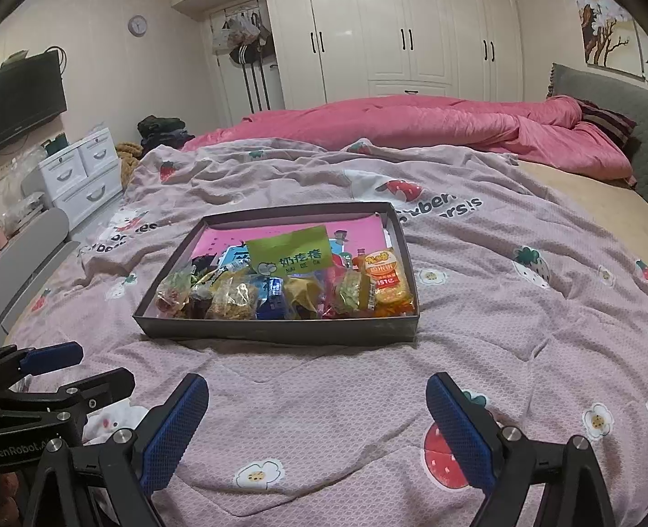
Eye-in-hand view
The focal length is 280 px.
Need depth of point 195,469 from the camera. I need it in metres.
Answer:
0.153 metres
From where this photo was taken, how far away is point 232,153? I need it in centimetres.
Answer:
67.9 centimetres
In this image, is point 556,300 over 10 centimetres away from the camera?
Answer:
Yes
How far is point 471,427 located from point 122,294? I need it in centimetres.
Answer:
44.1 centimetres
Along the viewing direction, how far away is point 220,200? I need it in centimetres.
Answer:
53.7 centimetres
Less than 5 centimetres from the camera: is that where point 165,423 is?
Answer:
No
